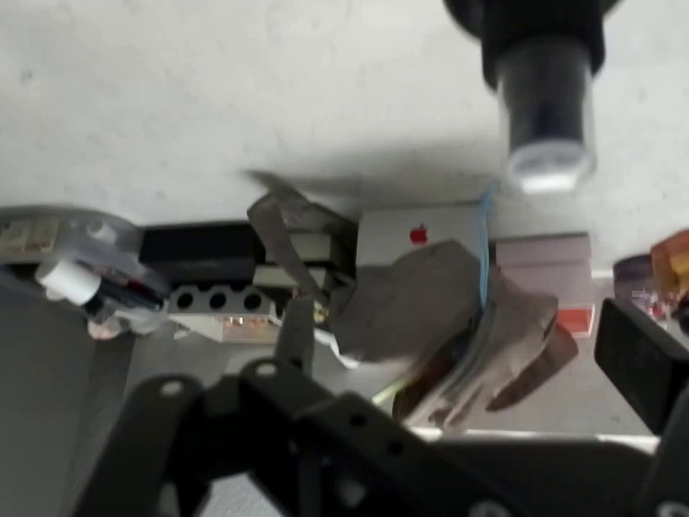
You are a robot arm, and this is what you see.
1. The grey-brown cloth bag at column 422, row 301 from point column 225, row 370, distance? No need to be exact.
About 13 inches.
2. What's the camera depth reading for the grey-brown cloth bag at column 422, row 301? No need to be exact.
About 13 inches.
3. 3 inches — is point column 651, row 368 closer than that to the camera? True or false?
False.
